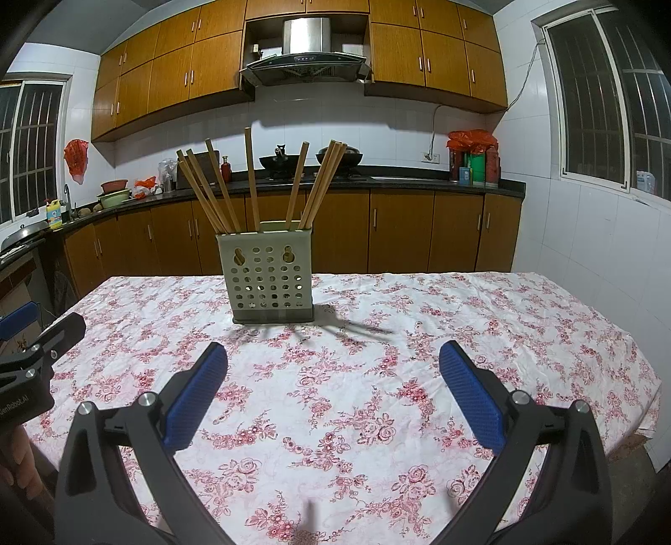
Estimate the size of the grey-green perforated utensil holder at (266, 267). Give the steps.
True size: about 15.8 cm
Edge pixels: (263, 221), (266, 322)
Size in pixels = sqrt((266 - 263)^2 + (322 - 221)^2) = 101 px
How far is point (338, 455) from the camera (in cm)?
19.0
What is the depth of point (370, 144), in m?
1.892
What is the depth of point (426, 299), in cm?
45.7
